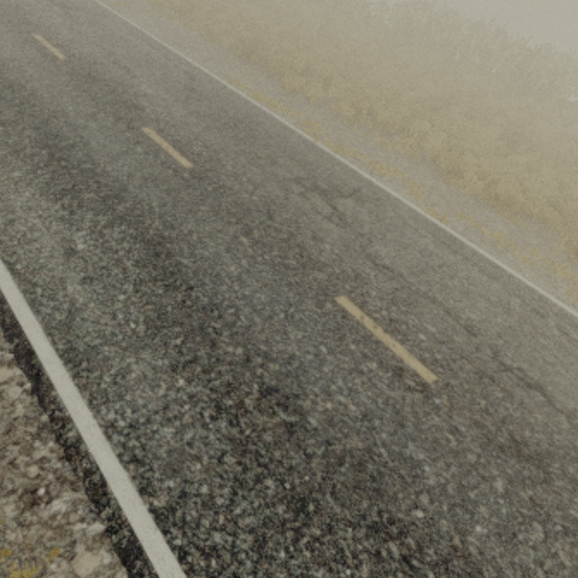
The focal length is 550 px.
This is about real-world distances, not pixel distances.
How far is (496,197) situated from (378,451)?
7.87m

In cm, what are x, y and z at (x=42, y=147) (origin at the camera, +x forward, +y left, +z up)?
(821, 398, 228)

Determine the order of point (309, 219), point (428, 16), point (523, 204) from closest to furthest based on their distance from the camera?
point (309, 219), point (523, 204), point (428, 16)

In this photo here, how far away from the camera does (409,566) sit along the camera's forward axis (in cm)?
508

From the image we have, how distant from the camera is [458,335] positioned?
766 centimetres

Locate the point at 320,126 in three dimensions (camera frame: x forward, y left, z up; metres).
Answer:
(12.56, -0.69, 3.80)

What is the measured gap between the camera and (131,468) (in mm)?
4927

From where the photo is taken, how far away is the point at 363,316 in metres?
7.33

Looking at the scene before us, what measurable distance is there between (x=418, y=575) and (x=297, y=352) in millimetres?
2323

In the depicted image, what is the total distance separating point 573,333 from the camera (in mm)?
8663

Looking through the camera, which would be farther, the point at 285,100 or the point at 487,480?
the point at 285,100

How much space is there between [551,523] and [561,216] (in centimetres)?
867

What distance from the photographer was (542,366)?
7.73 metres

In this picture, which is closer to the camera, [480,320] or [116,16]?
[480,320]

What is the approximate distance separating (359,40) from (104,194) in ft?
52.9

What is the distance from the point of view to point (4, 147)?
7935 mm

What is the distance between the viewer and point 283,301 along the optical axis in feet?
23.3

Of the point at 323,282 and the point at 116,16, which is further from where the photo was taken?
the point at 116,16

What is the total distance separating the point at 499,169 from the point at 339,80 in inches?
214

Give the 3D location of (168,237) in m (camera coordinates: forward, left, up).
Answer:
(7.38, 1.67, 0.73)

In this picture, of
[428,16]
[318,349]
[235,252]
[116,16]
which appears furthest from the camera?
[428,16]

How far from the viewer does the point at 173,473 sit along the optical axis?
16.4ft

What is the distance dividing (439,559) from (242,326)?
283 cm
